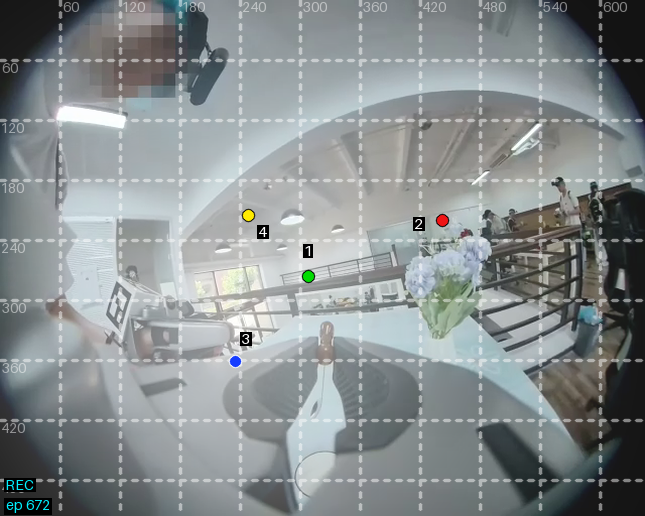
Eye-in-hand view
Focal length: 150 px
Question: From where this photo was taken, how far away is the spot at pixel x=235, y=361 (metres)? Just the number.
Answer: 0.06

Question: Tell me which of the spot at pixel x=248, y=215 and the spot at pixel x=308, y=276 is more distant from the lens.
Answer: spot at pixel x=308, y=276

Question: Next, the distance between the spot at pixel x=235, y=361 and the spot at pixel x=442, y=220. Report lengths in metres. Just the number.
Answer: 6.90

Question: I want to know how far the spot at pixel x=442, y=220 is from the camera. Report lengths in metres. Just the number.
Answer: 4.93

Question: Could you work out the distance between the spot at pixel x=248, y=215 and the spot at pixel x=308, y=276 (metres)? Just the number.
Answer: 3.58

